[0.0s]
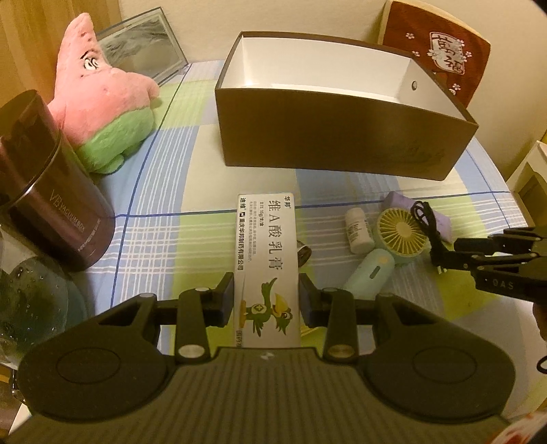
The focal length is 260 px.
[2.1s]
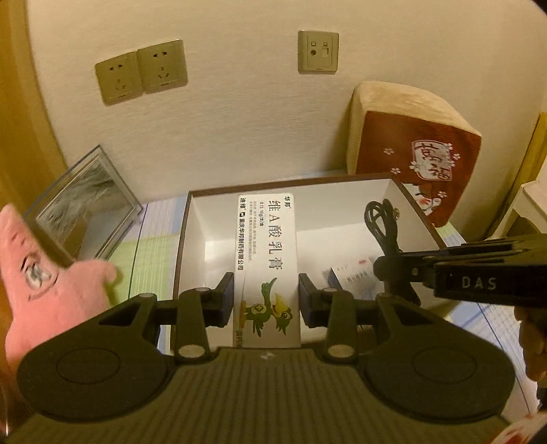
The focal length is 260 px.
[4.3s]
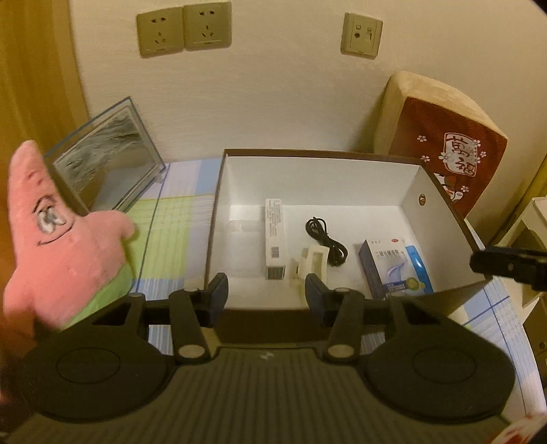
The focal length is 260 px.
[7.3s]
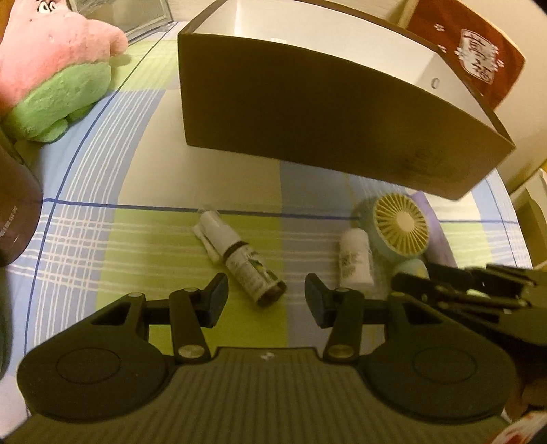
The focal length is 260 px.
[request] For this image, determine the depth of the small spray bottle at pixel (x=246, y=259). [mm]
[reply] 172
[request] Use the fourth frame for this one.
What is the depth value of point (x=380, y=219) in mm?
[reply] 198
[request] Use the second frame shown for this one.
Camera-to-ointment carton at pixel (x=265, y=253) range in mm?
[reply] 145
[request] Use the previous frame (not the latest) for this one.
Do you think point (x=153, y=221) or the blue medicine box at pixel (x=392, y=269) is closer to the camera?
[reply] blue medicine box at pixel (x=392, y=269)
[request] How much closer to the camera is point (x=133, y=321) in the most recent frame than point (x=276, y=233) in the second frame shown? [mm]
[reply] 81
